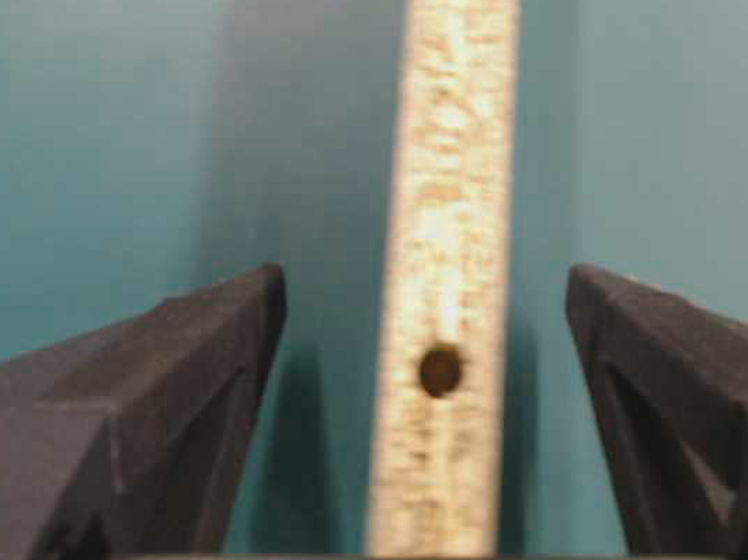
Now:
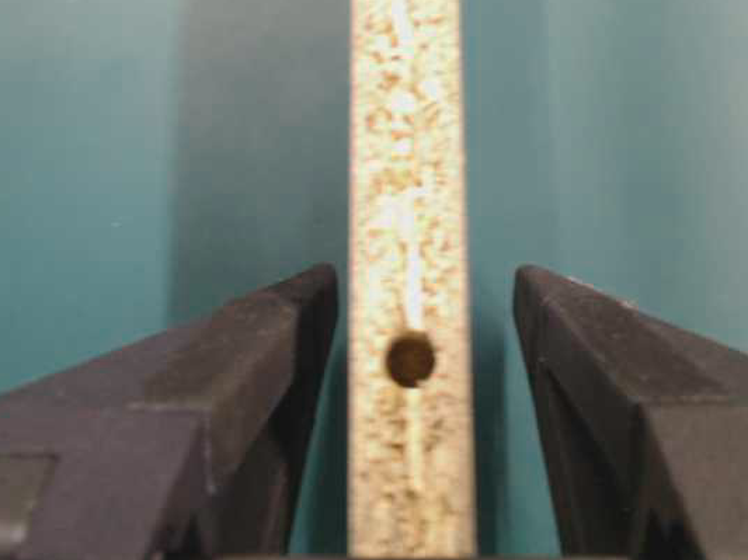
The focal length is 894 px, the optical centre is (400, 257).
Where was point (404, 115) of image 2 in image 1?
[453, 130]
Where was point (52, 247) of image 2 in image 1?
[74, 237]
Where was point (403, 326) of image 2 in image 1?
[437, 337]
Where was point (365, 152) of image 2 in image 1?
[410, 164]
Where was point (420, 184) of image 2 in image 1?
[465, 198]
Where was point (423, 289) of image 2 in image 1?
[460, 302]
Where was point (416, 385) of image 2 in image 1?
[447, 396]
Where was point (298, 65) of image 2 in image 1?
[334, 77]
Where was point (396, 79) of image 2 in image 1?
[447, 94]
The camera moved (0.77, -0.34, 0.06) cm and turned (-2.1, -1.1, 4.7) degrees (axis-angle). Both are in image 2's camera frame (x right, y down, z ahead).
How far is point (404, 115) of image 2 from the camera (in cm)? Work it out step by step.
In image 1: (453, 130)
Lens distortion: small
With the camera's turn undone = (453, 130) rotated by (2.1, 1.1, -4.7) degrees = (459, 92)
Shift in x = 459 − 404 = 55 px
Pixels from centre = 459 − 400 = 59 px
Depth = (focal length × move right − pixels from centre × move ahead) / shift = (894 × 0.77 − 59 × 0.06) / 55 = (688.38 − 3.54) / 55 = 684.84 / 55 = 12.5 cm
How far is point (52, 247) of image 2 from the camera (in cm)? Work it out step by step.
In image 1: (74, 237)
Lens distortion: small
With the camera's turn undone = (74, 237) rotated by (2.1, 1.1, -4.7) degrees = (91, 230)
Shift in x = 91 − 52 = 39 px
Pixels from centre = 91 − 400 = -309 px
Depth = (focal length × move right − pixels from centre × move ahead) / shift = (894 × 0.77 − (-309) × 0.06) / 39 = (688.38 − (-18.54)) / 39 = 706.92 / 39 = 18.1 cm
